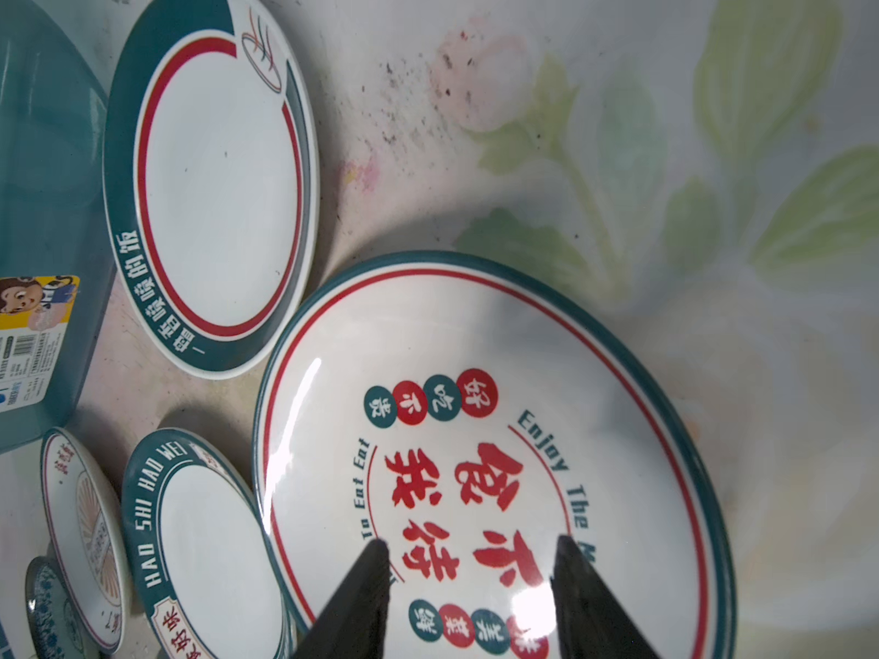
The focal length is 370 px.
which way from the sticker at (18, 310) is the gripper in the image, left or right? right
Would moving the gripper ahead by 30 cm leave its fingertips short of the sticker at (18, 310)? no
Which way — right or left — should the gripper move to line up with the lettered plate at (209, 127)? left
Against the lettered plate at (209, 127), is the sticker at (18, 310) down or up in the picture? down
